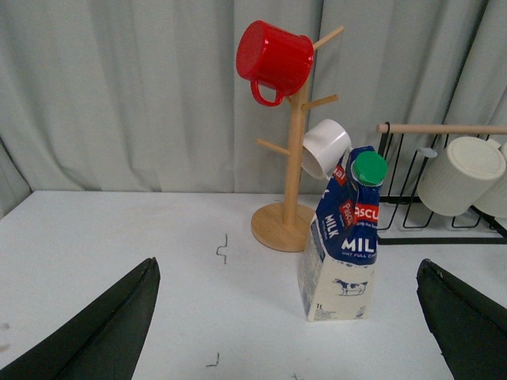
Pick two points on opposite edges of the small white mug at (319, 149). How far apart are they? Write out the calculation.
Physical size ≈ 8.5 cm
Edge pixels: (305, 170), (338, 124)
Apparent size = √((338 − 305)² + (170 − 124)²) = 57 px
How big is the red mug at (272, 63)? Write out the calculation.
Physical size ≈ 8.3 cm
Edge pixels: (259, 102), (284, 30)
Apparent size = √((284 − 259)² + (102 − 30)²) = 76 px
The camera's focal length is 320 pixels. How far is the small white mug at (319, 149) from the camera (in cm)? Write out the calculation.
Distance = focal length × physical size ÷ apparent size = 320 × 8.5 ÷ 57 = 47.7 cm
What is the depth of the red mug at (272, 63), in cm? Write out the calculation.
Distance = focal length × physical size ÷ apparent size = 320 × 8.3 ÷ 76 = 34.9 cm
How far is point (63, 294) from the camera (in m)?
0.409
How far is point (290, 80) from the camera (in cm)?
36.8
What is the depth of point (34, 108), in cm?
50.8
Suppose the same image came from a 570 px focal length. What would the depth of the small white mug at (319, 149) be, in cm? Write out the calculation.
Distance = focal length × physical size ÷ apparent size = 570 × 8.5 ÷ 57 = 85.0 cm
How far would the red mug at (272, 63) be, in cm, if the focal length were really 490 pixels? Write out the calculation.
Distance = focal length × physical size ÷ apparent size = 490 × 8.3 ÷ 76 = 53.5 cm
